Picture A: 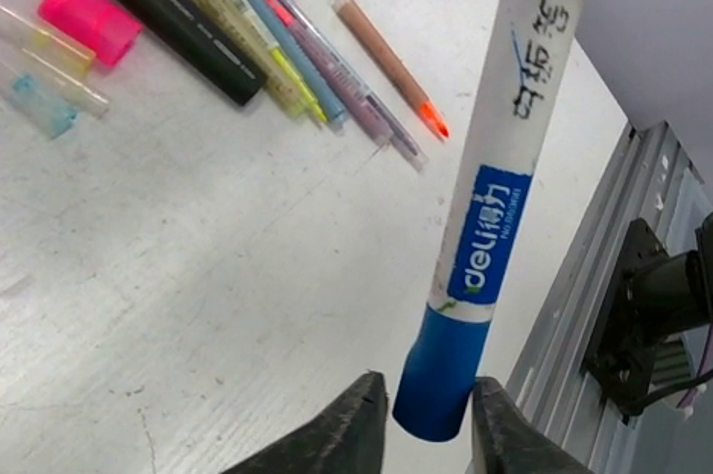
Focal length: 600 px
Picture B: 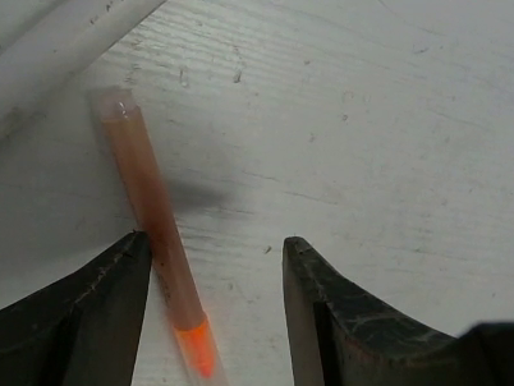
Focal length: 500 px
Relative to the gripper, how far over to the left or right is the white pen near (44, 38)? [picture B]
Left by 0.040 m
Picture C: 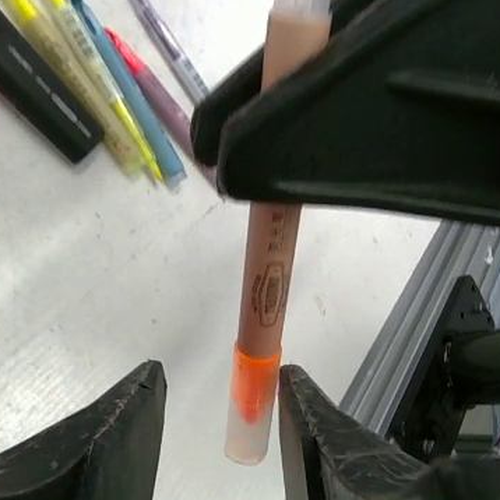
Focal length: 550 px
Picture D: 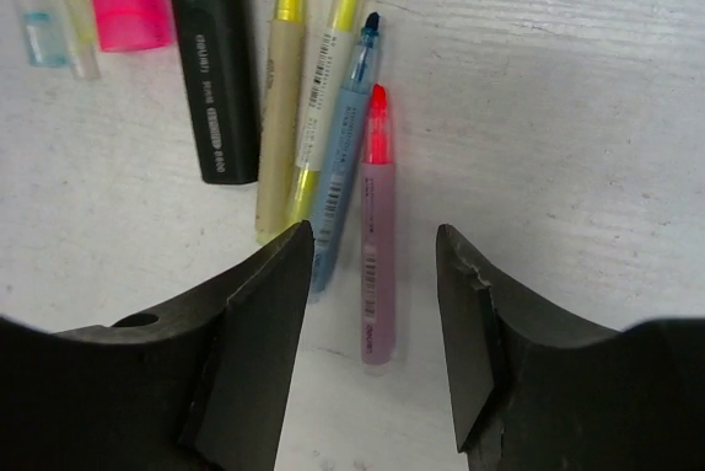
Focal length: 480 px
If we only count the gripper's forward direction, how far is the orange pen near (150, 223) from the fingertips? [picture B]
0.010 m
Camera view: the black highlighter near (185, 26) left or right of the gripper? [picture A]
Left
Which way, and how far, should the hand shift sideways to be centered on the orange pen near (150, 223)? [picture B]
Left by 0.020 m
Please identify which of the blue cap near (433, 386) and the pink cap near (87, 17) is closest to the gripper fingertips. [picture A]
The blue cap
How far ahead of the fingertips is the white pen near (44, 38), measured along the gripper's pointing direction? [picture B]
0.022 m
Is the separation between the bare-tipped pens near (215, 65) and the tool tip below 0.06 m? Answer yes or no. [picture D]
No
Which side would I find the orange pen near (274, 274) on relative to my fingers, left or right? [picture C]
Right
